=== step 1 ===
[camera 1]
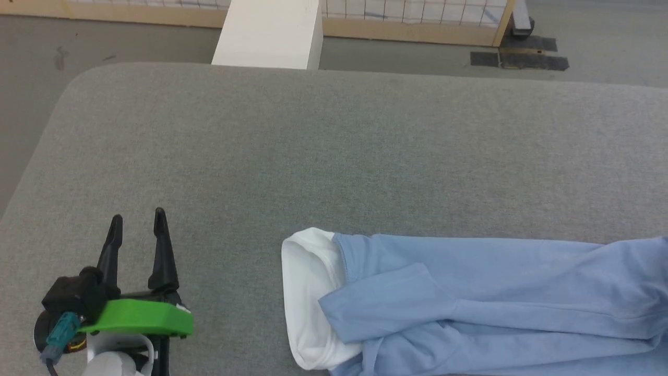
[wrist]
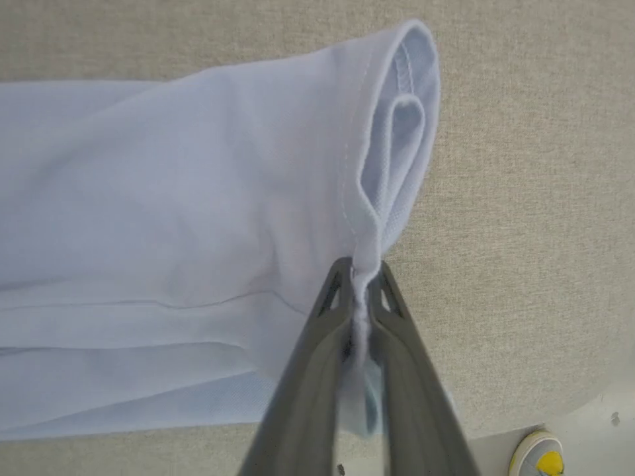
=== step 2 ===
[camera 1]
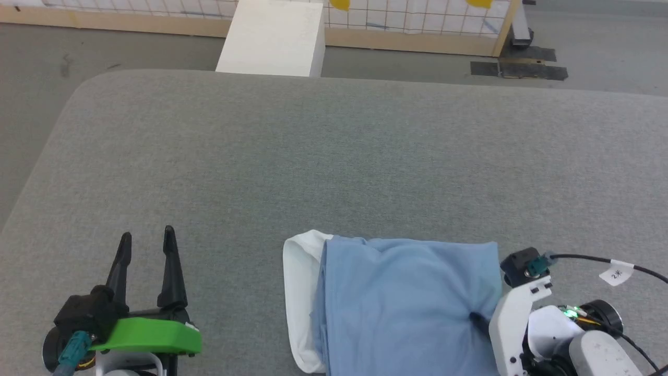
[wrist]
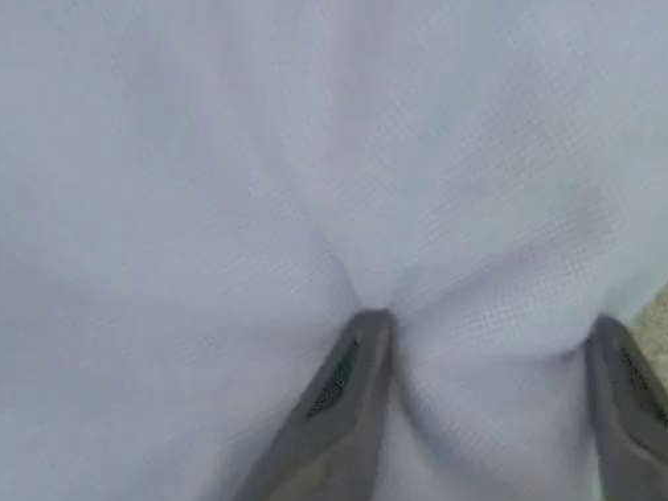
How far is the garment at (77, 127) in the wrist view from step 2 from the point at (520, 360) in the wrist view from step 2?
Around 0.085 m, point to point.
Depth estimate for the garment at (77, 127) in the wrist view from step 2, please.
It's roughly 0.122 m from the lens.
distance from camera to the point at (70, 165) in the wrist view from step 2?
About 0.123 m.
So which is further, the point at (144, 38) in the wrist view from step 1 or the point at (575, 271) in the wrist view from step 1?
The point at (575, 271) in the wrist view from step 1 is further.
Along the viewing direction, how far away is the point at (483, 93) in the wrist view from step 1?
Around 0.172 m.
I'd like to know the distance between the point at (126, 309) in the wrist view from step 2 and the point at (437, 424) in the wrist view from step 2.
About 0.058 m.
